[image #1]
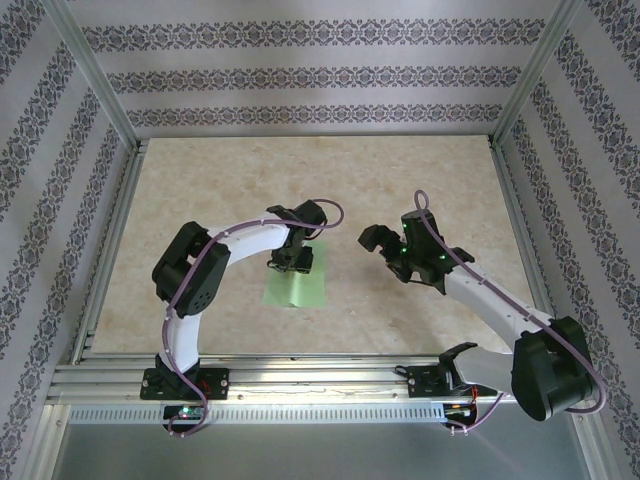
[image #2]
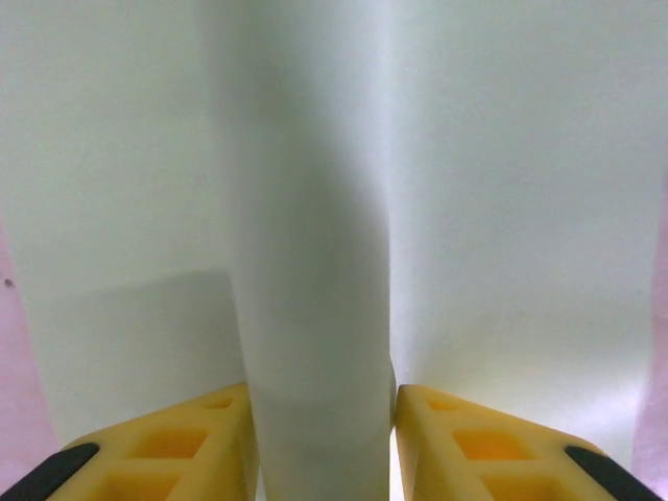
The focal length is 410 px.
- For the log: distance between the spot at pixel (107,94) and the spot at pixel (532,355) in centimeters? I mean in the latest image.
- Best guess: 10.6 cm.
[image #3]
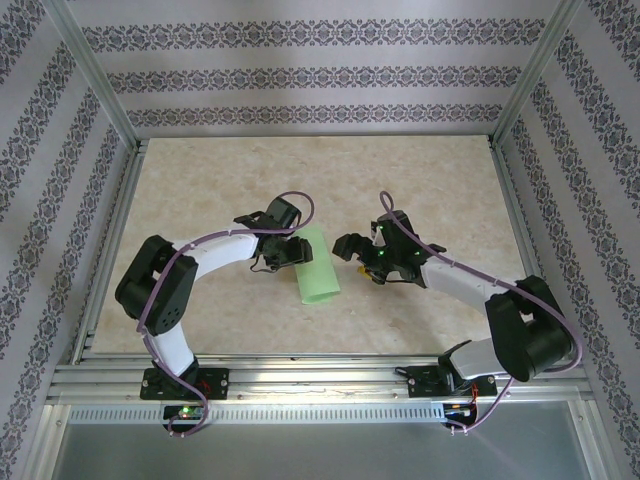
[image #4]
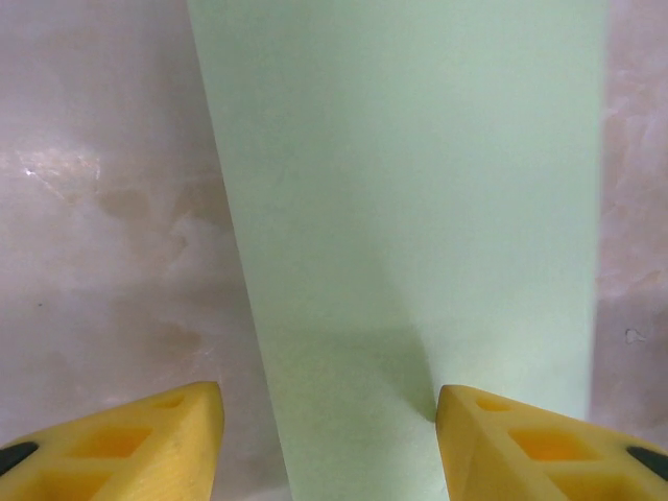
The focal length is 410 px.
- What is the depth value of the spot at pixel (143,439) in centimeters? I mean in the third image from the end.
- It's about 6.8 cm away.
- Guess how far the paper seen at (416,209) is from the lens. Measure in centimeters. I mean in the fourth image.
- 11.9 cm.
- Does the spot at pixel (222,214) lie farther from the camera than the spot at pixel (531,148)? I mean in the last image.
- no
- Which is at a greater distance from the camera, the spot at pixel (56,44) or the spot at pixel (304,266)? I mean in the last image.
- Farther: the spot at pixel (304,266)
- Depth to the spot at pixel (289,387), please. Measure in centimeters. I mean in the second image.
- 7.6 cm.
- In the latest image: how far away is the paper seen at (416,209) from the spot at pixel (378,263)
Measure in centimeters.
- Roughly 2.0 cm in a straight line.
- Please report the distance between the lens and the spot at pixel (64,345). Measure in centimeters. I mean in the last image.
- Somewhere near 9.7 cm.
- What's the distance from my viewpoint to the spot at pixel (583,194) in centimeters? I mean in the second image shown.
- Roughly 8.3 cm.
